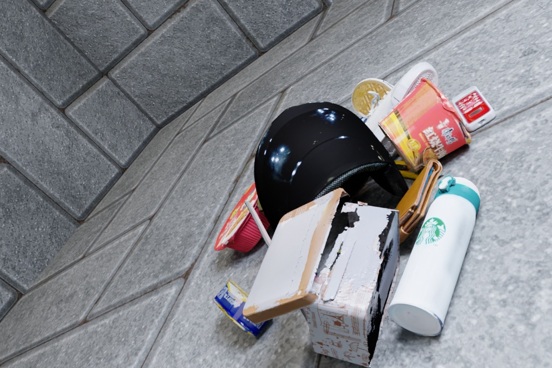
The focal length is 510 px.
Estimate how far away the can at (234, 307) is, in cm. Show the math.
Edges: (220, 289), (264, 330)
Physical size parallel to the image plane ~ 10.5 cm
Apparent size = sqrt((264 - 220)**2 + (330 - 289)**2) = 60 px
Distance from the camera = focal length * physical size / apparent size = 510 * 10.5 / 60 = 89.2 cm
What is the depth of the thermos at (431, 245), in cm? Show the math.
Edges: (469, 180), (409, 331)
Physical size parallel to the image plane ~ 21.2 cm
Apparent size = sqrt((469 - 409)**2 + (331 - 180)**2) = 162 px
Distance from the camera = focal length * physical size / apparent size = 510 * 21.2 / 162 = 66.7 cm
